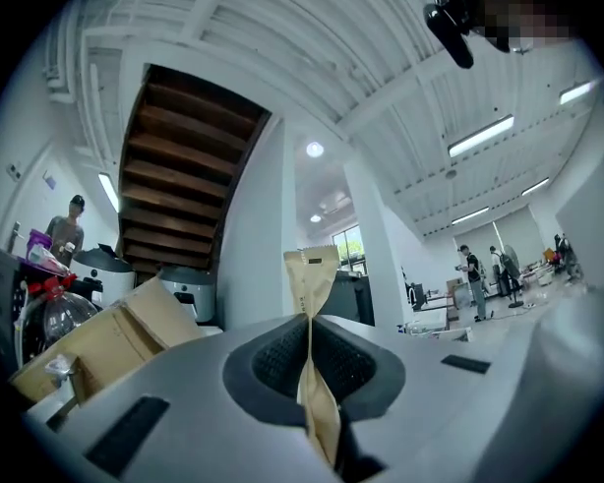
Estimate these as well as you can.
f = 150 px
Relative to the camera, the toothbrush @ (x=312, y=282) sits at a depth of 11cm.
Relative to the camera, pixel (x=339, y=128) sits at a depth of 133cm.
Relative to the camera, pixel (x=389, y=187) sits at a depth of 245cm.
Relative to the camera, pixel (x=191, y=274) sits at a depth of 101cm.
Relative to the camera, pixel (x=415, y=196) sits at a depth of 238cm.
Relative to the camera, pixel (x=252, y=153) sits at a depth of 168cm.
